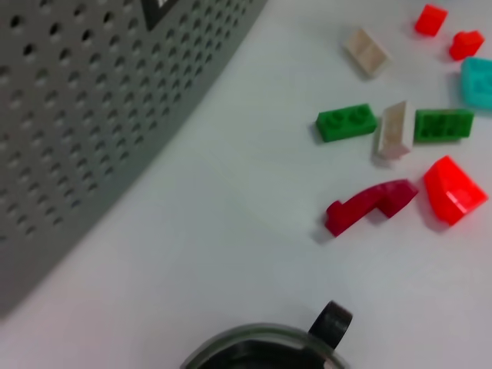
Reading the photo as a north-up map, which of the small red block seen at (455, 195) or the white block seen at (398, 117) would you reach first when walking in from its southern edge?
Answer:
the small red block
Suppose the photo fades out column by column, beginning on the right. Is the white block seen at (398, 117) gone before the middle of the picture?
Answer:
yes
